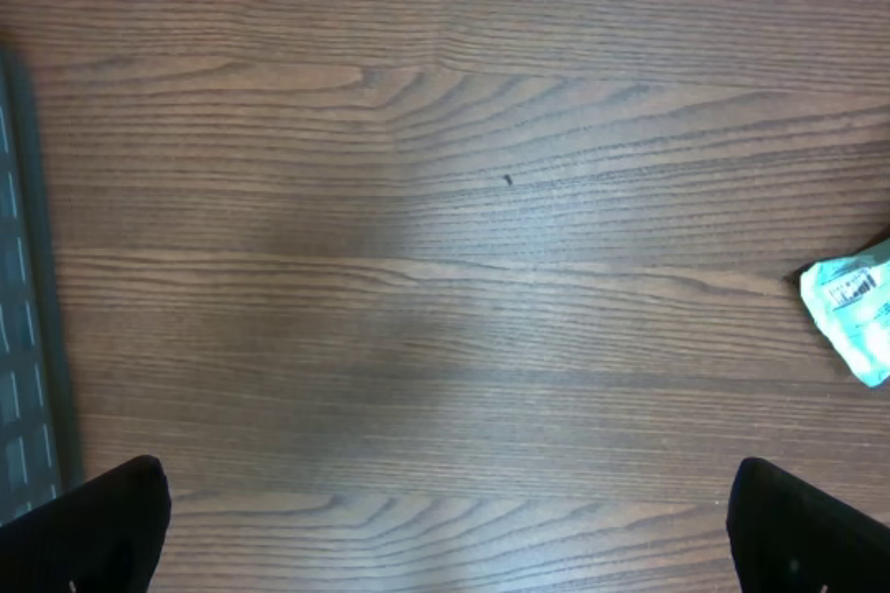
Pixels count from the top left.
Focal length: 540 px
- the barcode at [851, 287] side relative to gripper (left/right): right
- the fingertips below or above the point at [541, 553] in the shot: above
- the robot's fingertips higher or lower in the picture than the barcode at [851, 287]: lower
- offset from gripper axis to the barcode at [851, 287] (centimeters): right by 26.4 / down by 7.2
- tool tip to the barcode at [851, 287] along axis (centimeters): 23.9
